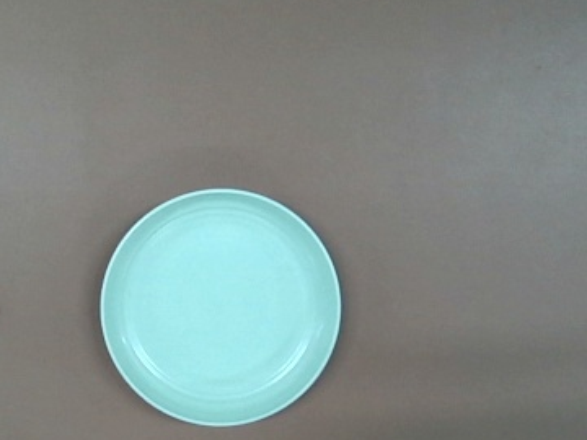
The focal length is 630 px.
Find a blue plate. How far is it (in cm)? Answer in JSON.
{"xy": [219, 289], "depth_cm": 54.1}
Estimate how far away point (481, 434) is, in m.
0.558
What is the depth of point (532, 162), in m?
0.524
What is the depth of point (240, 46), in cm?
51.5
